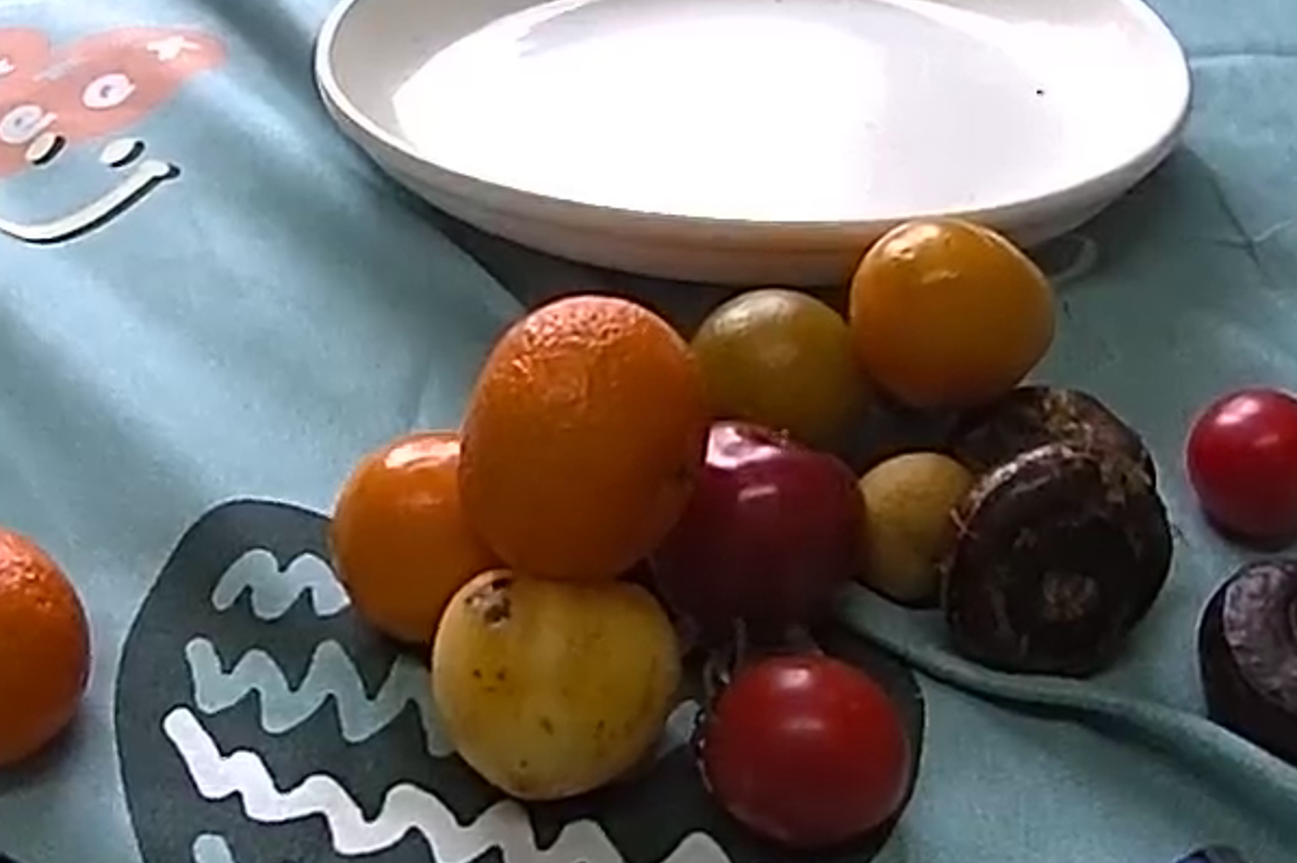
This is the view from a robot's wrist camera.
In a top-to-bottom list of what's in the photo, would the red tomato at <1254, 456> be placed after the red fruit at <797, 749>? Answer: no
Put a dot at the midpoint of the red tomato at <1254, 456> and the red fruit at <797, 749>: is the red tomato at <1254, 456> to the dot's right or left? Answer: right
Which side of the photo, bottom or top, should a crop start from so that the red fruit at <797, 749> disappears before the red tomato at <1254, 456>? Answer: bottom
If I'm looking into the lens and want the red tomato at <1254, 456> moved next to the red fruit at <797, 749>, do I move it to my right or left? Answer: right
